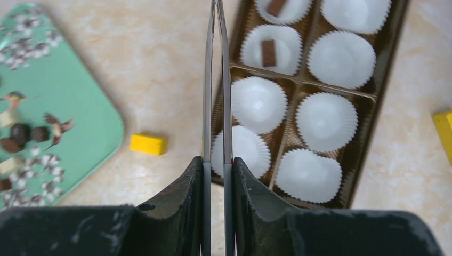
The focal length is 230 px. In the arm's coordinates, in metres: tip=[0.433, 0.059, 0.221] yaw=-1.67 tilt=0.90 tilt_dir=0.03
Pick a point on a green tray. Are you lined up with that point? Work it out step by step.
Green tray: at (44, 73)
Going straight down, the gripper lands at: (243, 147)
Offset right in the image ≈ -0.350 m
Offset up in the image ≈ 0.122 m
Image right, in the arm's axes = (cos(yaw), sin(yaw)) = (cos(-1.67), sin(-1.67)) = (-0.099, -0.995)
Image up, in the arm's axes = (-sin(yaw), cos(yaw)) = (0.995, -0.099)
Move = offset right × image right + offset up × image up = -0.350 × (-0.099, -0.995) + 0.122 × (0.995, -0.099) = (0.156, 0.336) m
New position = tip + move = (0.433, 0.059) + (0.156, 0.336) = (0.589, 0.395) m
Length of the move = √(0.156² + 0.336²) = 0.370 m
Lined up (within 0.02 m)? 0.370 ≥ 0.02, so no
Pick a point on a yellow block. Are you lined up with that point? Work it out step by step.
Yellow block: at (145, 144)
Going straight down, the gripper lands at: (243, 147)
Offset right in the image ≈ -0.148 m
Offset up in the image ≈ 0.001 m
Image right, in the arm's axes = (cos(yaw), sin(yaw)) = (cos(-1.67), sin(-1.67)) = (-0.099, -0.995)
Image up, in the arm's axes = (-sin(yaw), cos(yaw)) = (0.995, -0.099)
Move = offset right × image right + offset up × image up = -0.148 × (-0.099, -0.995) + 0.001 × (0.995, -0.099) = (0.016, 0.147) m
New position = tip + move = (0.433, 0.059) + (0.016, 0.147) = (0.449, 0.206) m
Length of the move = √(0.016² + 0.147²) = 0.148 m
Lined up (within 0.02 m)? 0.148 ≥ 0.02, so no
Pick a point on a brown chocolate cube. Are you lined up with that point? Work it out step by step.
Brown chocolate cube: at (268, 50)
Going straight down, the gripper lands at: (243, 147)
Offset right in the image ≈ 0.036 m
Offset up in the image ≈ 0.138 m
Image right, in the arm's axes = (cos(yaw), sin(yaw)) = (cos(-1.67), sin(-1.67)) = (-0.099, -0.995)
Image up, in the arm's axes = (-sin(yaw), cos(yaw)) = (0.995, -0.099)
Move = offset right × image right + offset up × image up = 0.036 × (-0.099, -0.995) + 0.138 × (0.995, -0.099) = (0.134, -0.049) m
New position = tip + move = (0.433, 0.059) + (0.134, -0.049) = (0.567, 0.010) m
Length of the move = √(0.134² + (-0.049)²) = 0.143 m
Lined up (within 0.02 m)? 0.143 ≥ 0.02, so no
